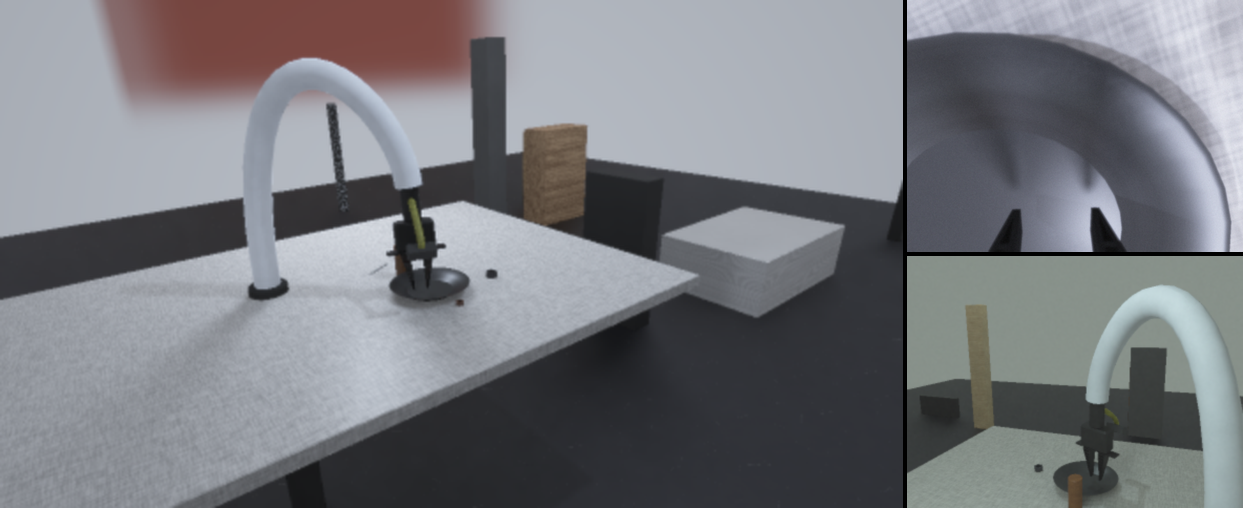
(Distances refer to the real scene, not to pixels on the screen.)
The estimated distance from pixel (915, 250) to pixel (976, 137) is 3 in.
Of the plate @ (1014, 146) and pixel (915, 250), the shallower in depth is the plate @ (1014, 146).
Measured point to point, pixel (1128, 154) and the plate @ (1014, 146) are 2 in apart.
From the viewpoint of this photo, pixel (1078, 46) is 5 in away.
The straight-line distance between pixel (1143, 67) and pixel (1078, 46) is 1 in.
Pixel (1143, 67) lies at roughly 5 in from the camera.
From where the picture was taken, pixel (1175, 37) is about 5 in away.
